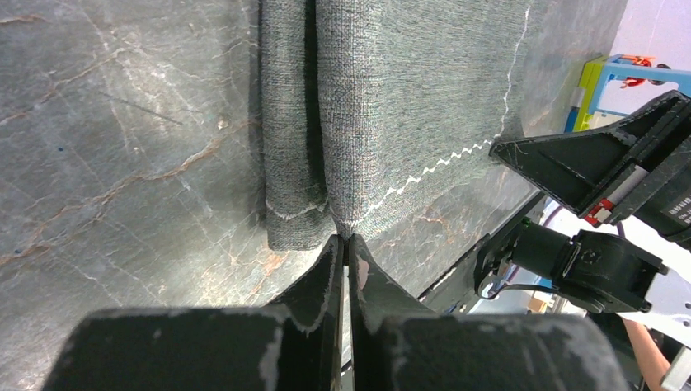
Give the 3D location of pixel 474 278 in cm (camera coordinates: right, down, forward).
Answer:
(15.9, 10.2, 43.5)

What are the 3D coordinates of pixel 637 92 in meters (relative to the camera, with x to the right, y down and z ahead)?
(0.364, -0.128, 0.435)

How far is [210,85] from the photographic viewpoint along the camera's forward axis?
12.8 cm

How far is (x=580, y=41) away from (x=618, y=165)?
0.797ft

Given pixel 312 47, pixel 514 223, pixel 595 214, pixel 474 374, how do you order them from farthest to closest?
pixel 514 223, pixel 595 214, pixel 312 47, pixel 474 374

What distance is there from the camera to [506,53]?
10.77 inches

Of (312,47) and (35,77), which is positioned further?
(312,47)

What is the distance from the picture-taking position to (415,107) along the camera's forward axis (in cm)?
20.8

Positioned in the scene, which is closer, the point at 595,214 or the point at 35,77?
the point at 35,77

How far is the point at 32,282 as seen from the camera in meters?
0.111

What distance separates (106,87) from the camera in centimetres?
10.6

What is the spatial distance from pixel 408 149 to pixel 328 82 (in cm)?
9.4

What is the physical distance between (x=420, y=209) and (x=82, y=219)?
0.701ft

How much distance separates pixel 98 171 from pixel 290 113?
0.227 ft

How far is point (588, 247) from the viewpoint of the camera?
0.405 metres

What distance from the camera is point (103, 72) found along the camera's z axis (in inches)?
4.11

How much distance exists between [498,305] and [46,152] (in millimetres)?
628

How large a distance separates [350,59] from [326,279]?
0.081 metres

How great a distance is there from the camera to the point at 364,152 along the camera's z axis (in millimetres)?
148

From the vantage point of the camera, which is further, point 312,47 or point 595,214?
point 595,214

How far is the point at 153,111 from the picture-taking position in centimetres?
11.8

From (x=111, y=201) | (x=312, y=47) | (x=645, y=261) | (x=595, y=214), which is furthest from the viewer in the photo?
(x=645, y=261)

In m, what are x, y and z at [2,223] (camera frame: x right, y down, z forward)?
(-0.096, 0.008, 0.101)
